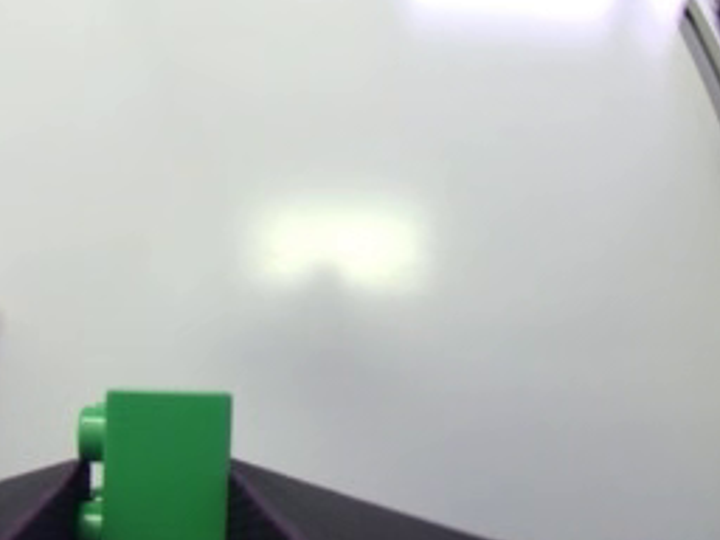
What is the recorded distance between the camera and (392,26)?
433 mm

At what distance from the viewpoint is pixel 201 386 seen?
0.982 feet

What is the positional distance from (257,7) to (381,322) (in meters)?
0.272

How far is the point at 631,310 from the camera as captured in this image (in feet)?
1.058

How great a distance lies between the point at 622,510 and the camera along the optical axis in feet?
0.890

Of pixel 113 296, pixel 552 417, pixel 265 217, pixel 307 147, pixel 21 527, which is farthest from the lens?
pixel 307 147

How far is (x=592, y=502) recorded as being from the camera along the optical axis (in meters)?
0.274

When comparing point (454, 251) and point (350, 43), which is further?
point (350, 43)

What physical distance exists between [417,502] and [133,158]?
0.857ft

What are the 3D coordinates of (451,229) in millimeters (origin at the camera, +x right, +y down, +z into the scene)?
(51, -22, 346)

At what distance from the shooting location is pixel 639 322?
0.319 m

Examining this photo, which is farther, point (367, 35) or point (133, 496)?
point (367, 35)

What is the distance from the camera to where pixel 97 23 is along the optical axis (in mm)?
452

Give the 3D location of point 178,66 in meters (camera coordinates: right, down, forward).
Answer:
(-0.120, -0.145, 0.419)

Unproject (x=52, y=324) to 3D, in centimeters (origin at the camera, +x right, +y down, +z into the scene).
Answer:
(-16.6, 3.0, 31.5)

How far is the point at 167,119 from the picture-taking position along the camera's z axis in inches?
15.38

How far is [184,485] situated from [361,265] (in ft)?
0.802

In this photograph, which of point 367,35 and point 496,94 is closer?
point 496,94

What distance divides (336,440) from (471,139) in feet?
0.644

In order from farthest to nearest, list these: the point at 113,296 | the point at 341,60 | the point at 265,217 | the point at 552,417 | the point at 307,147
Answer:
the point at 341,60 → the point at 307,147 → the point at 265,217 → the point at 113,296 → the point at 552,417

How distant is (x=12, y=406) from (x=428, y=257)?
0.767 feet

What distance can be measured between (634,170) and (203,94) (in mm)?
281

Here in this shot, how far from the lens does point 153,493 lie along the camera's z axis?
0.303 feet
